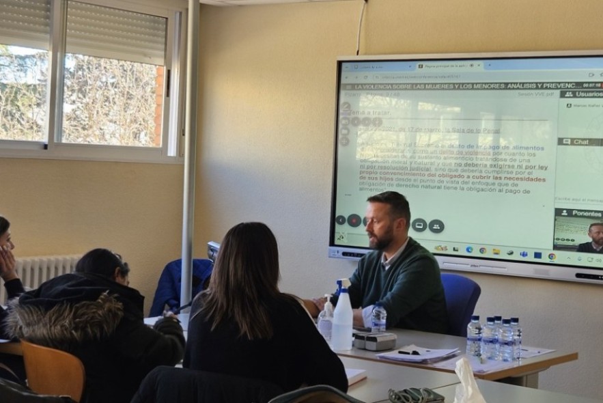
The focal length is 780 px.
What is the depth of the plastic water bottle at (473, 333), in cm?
307.6
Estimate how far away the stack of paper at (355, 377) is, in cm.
257.0
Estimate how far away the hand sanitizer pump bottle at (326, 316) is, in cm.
323.8
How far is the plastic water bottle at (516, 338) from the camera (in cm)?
303.9
